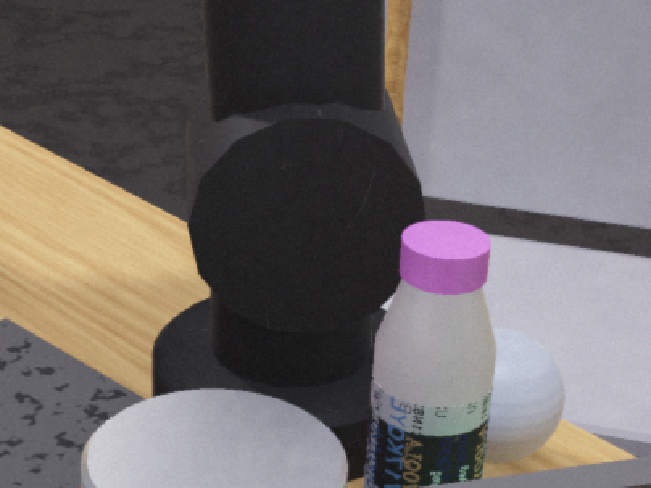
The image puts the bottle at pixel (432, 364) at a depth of 50.2 centimeters.
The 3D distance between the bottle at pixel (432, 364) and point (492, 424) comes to 9.6 centimeters.
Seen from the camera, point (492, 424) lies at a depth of 58.8 centimeters.
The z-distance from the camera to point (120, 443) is 45.1 centimeters.
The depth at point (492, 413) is 58.7 centimeters.
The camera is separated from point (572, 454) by 62.8 centimeters.
